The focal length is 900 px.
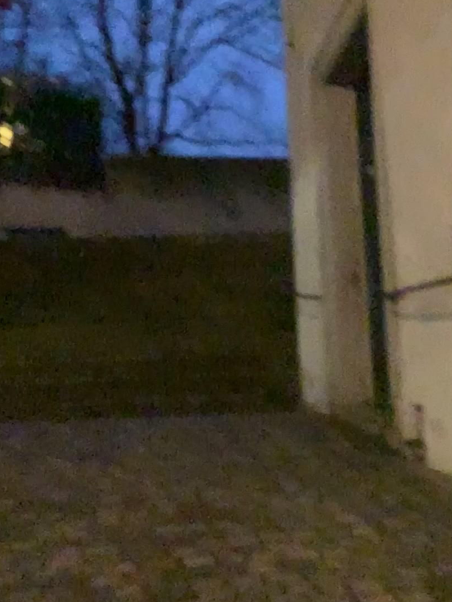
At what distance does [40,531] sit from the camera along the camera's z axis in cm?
299

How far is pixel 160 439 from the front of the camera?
16.3ft

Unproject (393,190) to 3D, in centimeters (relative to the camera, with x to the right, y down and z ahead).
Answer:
(83, -55, 438)

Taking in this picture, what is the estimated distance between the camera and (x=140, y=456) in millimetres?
4521

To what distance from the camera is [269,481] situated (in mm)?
3733

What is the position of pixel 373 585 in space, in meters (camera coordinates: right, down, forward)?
(0.37, 0.72, 2.24)

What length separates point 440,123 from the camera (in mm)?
3807

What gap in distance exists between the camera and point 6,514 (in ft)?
10.8

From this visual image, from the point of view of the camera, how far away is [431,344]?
402 centimetres

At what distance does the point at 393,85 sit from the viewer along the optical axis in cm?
436

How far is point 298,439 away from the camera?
4839mm
